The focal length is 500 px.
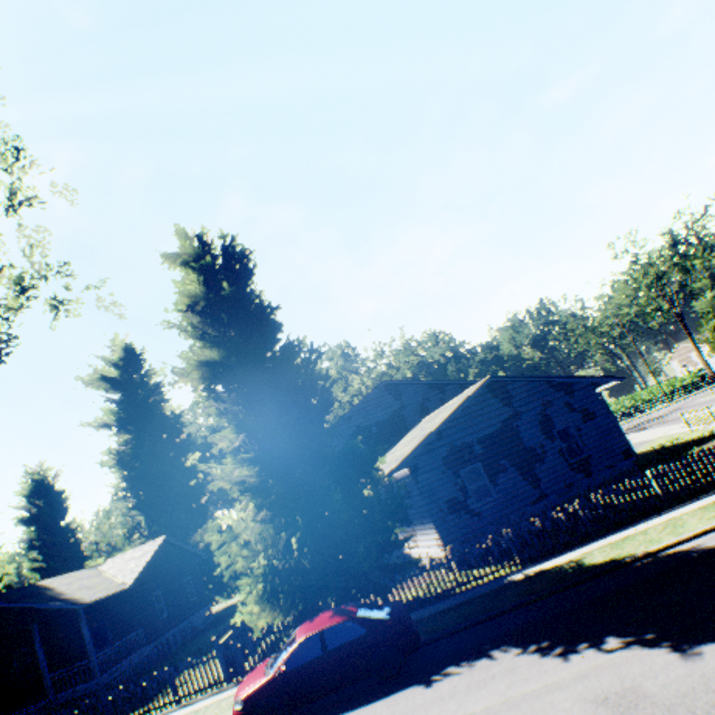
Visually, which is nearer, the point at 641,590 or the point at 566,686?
the point at 566,686

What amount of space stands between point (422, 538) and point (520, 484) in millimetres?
4709

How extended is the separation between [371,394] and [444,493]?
11.9 meters

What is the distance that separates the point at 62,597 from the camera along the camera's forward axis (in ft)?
73.9

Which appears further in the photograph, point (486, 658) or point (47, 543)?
point (47, 543)

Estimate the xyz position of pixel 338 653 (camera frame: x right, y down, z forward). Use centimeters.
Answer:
(-48, 711, 1138)

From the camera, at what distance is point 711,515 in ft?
46.1

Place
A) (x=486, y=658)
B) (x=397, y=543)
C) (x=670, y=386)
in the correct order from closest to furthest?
(x=486, y=658), (x=397, y=543), (x=670, y=386)

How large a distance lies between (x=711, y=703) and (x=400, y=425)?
83.1ft

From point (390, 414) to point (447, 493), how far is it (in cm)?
1182

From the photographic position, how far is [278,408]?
16592mm

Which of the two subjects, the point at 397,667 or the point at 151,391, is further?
the point at 151,391

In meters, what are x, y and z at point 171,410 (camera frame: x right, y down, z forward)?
(-16.29, 4.81, 41.41)

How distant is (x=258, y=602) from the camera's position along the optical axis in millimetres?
15589

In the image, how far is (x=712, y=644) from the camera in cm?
802

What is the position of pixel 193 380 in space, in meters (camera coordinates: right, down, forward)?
(-6.08, 0.95, 17.60)

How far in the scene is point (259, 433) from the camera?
53.1 ft

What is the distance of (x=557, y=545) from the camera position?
1652cm

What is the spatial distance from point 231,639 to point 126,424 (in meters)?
28.7

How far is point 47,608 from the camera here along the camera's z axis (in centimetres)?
2190

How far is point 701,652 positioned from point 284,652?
8485mm

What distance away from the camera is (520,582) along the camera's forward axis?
47.9 ft

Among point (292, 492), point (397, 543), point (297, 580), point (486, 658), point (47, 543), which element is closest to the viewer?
point (486, 658)
